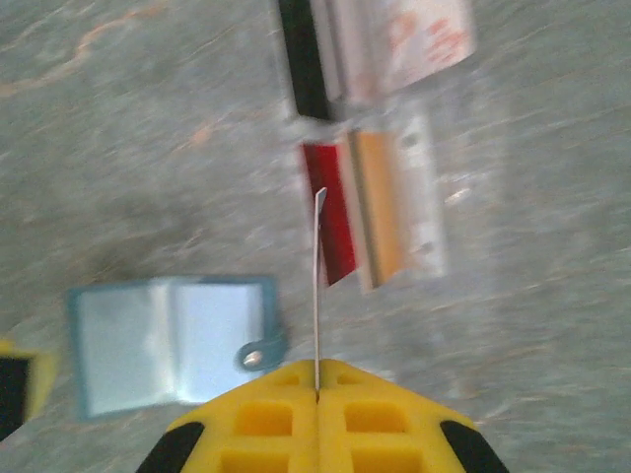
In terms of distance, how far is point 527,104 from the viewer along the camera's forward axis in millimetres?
272

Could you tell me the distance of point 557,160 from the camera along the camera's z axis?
0.274 meters

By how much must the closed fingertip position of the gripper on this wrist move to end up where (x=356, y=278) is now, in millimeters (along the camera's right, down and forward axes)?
(28, -1, 201)

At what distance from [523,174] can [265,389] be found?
26.7cm

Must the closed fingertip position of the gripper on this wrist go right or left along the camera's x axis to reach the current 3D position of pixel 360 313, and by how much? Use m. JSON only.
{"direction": "right", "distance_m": 0.031}

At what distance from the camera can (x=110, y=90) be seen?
0.294 m

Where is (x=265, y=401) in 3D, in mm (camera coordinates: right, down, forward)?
(-10, 31, 71)

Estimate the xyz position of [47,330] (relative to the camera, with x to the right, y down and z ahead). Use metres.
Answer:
(-0.228, 0.082, 0.320)

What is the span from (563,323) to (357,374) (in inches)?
10.71

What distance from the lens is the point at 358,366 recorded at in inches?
11.89

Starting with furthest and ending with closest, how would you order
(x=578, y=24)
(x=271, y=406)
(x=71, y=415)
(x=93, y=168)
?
(x=71, y=415) → (x=93, y=168) → (x=578, y=24) → (x=271, y=406)

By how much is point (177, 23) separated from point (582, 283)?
0.357m

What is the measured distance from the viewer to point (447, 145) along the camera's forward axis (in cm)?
27.9

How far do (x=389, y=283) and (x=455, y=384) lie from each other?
0.312 ft

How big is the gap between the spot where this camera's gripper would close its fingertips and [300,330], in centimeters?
21.4

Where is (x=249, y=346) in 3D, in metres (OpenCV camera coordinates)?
(-0.049, 0.080, 0.273)

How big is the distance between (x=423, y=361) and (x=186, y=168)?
236mm

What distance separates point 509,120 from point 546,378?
19.6 cm

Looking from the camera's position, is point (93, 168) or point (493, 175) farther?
point (93, 168)

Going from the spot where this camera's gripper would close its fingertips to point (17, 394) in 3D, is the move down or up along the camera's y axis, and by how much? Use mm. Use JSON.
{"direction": "down", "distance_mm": 52}

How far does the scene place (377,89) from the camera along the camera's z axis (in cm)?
24.3

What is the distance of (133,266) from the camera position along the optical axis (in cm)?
30.8

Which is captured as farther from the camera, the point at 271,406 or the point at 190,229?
the point at 190,229

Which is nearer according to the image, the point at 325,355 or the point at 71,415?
the point at 325,355

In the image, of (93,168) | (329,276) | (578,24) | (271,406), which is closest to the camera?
(271,406)

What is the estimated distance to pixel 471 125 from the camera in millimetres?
276

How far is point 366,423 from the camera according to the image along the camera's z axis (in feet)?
0.237
